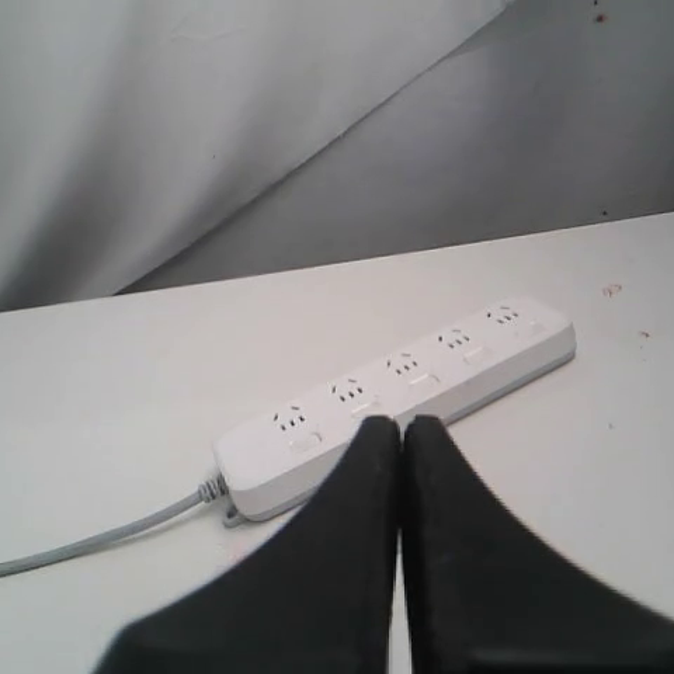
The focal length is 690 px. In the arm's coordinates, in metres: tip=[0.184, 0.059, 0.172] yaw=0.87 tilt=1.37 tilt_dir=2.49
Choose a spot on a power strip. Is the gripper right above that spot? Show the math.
Power strip: pixel (400, 392)
Where the gripper would land: below the image
Gap right in the image ≈ -0.037 m
Gap up in the image ≈ 0.261 m
Image right, in the arm's axes = (cos(yaw), sin(yaw)) = (cos(0.87), sin(0.87)) = (0.645, 0.764)
Image up, in the arm's axes = (-sin(yaw), cos(yaw)) = (-0.764, 0.645)
Move = gap right · image right + gap up · image up = -0.037 · (0.645, 0.764) + 0.261 · (-0.764, 0.645) = (-0.223, 0.140) m
New position = tip + move = (0.184, 0.059) + (-0.223, 0.140) = (-0.039, 0.199) m
Length of the move = √((-0.223)² + 0.140²) = 0.263 m
Lined up (within 0.02 m)? 0.263 ≥ 0.02, so no
